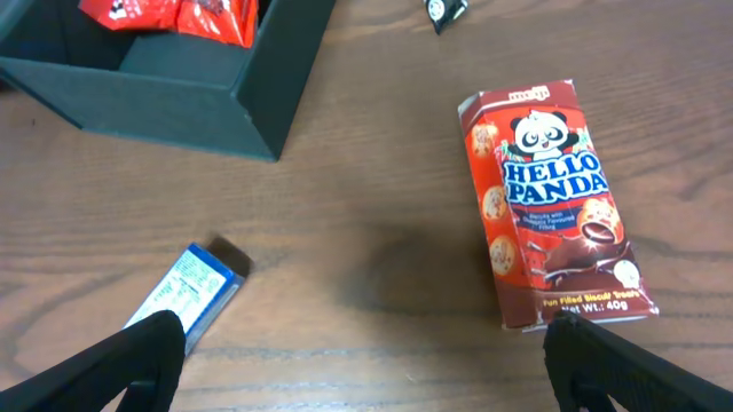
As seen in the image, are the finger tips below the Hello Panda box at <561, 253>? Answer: Yes
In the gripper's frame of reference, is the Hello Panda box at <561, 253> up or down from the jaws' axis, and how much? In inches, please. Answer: Down: 1.2in
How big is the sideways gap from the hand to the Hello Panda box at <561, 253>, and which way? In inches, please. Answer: Right: 4.0in
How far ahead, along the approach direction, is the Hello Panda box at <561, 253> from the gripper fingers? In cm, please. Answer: 9.2cm
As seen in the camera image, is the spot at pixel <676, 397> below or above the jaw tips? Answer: Below
